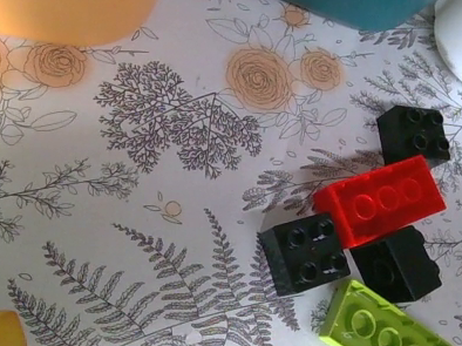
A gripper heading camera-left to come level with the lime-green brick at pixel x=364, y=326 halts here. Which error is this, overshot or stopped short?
overshot
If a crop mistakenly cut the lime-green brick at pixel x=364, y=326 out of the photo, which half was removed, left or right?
right
